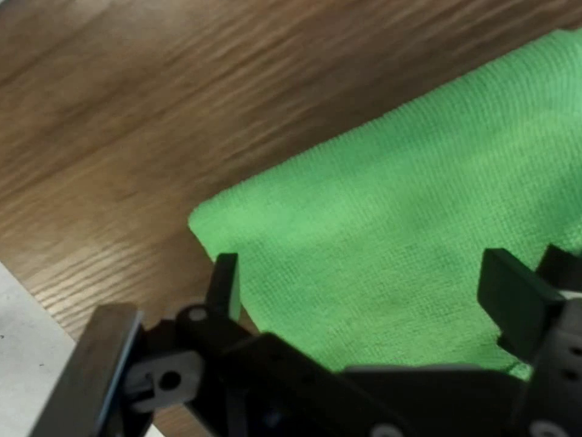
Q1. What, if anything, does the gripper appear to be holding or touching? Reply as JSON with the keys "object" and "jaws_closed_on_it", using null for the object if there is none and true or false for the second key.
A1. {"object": "green cloth", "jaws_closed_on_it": false}

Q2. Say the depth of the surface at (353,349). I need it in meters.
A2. 0.21 meters

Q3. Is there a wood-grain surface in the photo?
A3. Yes, there is a brown wood-grain surface in view.

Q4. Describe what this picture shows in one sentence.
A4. A dark gripper with its jaws apart is over a green cloth lying on a brown wood-grain surface, with a pale area at the lower left.

